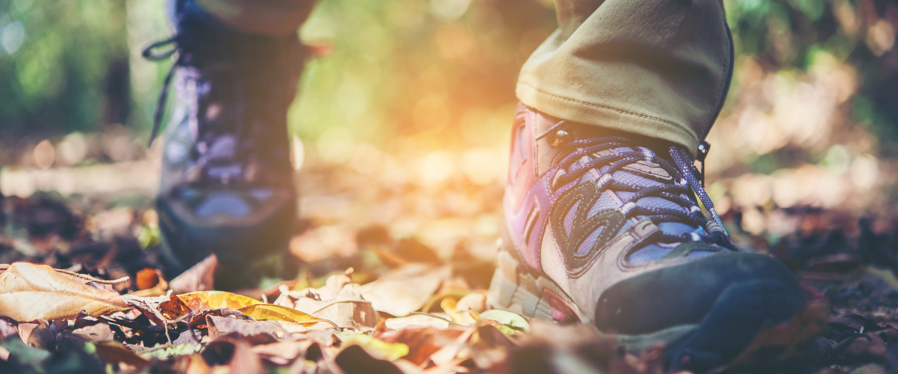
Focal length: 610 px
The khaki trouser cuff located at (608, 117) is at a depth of 48 cm.
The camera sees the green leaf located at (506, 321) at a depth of 46 cm.
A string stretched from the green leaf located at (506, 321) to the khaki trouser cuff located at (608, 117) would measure 18 cm.
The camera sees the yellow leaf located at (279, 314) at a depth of 45 cm.
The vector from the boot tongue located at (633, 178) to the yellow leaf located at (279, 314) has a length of 29 cm.
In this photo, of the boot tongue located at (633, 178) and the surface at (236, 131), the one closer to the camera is the boot tongue located at (633, 178).
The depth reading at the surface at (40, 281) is 44 cm.
